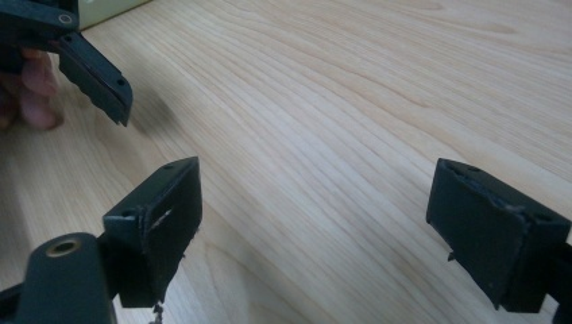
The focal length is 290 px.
Q1. please estimate depth for point <462, 35>
(in inches)
A1. 7.5

Q2. Depth of point <493, 289> from the viewer? (in inches)
A2. 2.8

Q3. How far into the scene is point <247, 204>, counting from the camera? (in inches)
A3. 5.3

Q4. How far away does point <254, 297> sit from the point where this was shot? (in inches)
A4. 4.4

Q5. Tell me if point <234, 304> is beyond 8 inches from the camera. Answer yes or no.
A5. No

